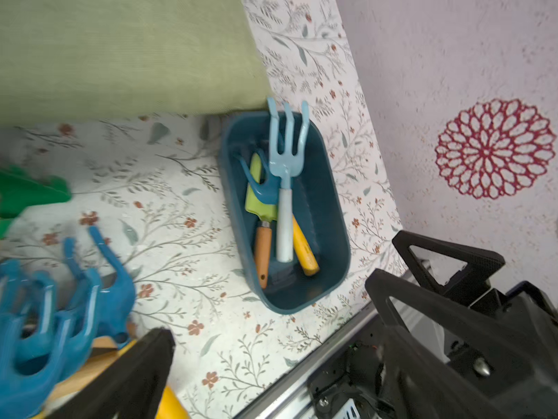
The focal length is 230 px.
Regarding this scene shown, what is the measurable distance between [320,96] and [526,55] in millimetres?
329

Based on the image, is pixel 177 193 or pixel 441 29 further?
pixel 441 29

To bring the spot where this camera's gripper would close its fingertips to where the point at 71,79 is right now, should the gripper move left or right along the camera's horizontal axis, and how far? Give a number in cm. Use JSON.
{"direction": "left", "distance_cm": 15.9}

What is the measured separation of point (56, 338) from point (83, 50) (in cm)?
22.1

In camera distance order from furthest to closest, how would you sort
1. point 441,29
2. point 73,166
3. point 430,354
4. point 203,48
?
point 441,29 → point 73,166 → point 203,48 → point 430,354

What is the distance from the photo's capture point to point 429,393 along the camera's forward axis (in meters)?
0.064

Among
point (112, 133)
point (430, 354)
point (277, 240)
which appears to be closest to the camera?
point (430, 354)

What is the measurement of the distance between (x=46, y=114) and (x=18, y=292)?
0.515 feet

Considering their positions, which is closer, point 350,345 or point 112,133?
point 112,133

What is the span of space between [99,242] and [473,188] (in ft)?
2.061

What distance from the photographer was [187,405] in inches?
10.83

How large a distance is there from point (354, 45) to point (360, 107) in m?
0.213

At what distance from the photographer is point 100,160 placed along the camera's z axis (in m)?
0.263

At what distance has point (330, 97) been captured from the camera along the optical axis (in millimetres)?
457

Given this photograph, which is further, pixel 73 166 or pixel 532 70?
pixel 532 70

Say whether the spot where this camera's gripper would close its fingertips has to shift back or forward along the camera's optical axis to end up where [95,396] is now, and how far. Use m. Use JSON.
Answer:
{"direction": "back", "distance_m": 0.033}

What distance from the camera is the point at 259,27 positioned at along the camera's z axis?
391 millimetres

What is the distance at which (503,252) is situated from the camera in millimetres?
455

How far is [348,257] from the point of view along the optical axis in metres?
0.347

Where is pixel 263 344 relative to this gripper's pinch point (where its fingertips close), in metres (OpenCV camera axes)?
(-0.024, 0.129, 0.236)

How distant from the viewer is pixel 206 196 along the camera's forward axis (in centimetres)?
31.5

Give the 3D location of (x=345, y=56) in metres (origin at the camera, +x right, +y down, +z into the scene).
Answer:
(0.142, -0.305, 0.493)

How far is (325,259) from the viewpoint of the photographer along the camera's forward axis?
0.383 metres

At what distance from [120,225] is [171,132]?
4.80 inches

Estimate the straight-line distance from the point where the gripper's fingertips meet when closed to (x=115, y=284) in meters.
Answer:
0.229

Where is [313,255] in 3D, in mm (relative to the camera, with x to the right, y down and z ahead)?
(53, 67, 366)

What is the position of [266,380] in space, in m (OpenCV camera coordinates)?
(-0.017, 0.224, 0.328)
